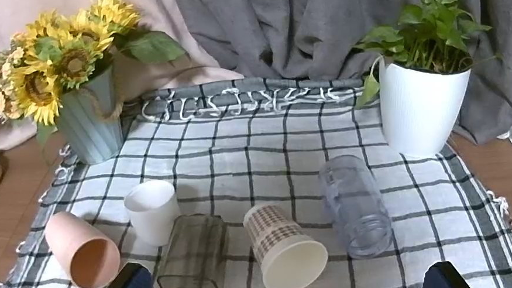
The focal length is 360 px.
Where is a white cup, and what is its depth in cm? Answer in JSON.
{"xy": [150, 209], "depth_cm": 39.3}
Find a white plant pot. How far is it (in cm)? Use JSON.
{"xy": [422, 106], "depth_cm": 47.6}
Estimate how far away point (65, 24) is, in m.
0.437
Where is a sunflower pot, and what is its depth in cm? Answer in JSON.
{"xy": [92, 120], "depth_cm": 52.4}
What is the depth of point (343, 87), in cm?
66.5
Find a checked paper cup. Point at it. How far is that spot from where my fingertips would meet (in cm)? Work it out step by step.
Where the fingertips would meet: pixel (290, 265), depth ≈ 12.9 cm
Checked paper cup: pixel (285, 247), depth ≈ 34.5 cm
Ahead = object depth − fingertip depth = 34.5 − 12.9 = 21.6 cm
Right of the fingertips ≈ -0.3 cm
Down from the fingertips ≈ 4.3 cm
Straight-line distance = √(ahead² + right² + down²) = √(21.6² + (-0.3)² + 4.3²) = 22.0 cm
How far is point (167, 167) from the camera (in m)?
0.561
